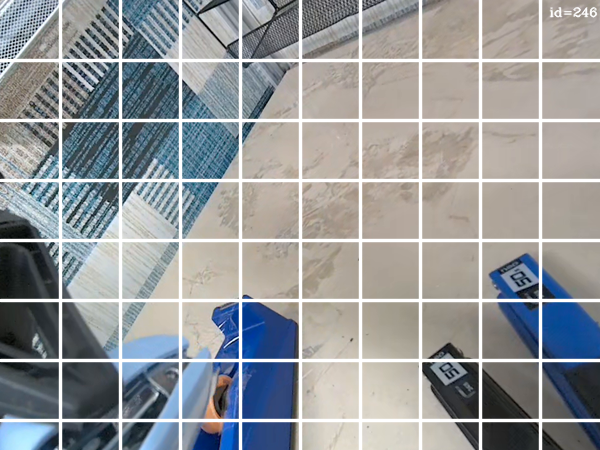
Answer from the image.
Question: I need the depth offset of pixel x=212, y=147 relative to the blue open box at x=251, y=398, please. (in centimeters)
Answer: about 48 cm

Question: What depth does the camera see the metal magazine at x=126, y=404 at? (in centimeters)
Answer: about 10 cm

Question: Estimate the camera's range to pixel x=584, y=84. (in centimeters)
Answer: about 38 cm

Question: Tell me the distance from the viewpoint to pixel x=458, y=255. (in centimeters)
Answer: about 35 cm

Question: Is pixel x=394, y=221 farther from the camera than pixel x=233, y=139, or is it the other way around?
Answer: pixel x=233, y=139

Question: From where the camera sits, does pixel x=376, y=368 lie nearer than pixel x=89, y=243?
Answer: yes

